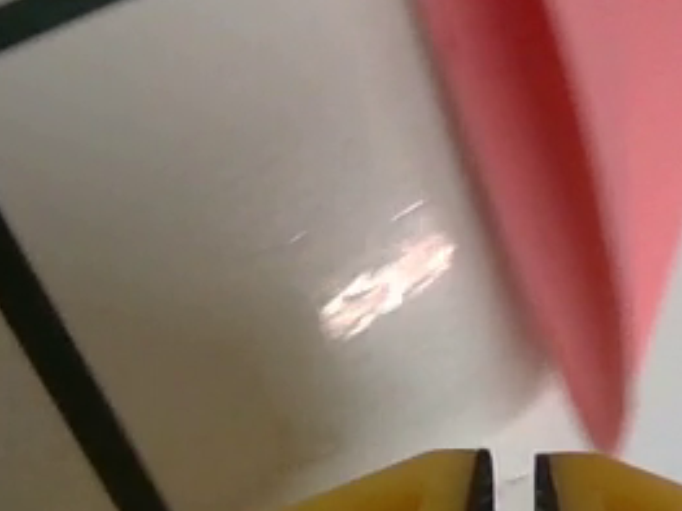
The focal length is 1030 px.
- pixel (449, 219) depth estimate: 11.2 centimeters
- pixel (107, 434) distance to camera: 10.1 centimeters
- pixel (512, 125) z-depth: 11.1 centimeters
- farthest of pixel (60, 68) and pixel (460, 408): pixel (460, 408)
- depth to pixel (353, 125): 10.5 centimeters
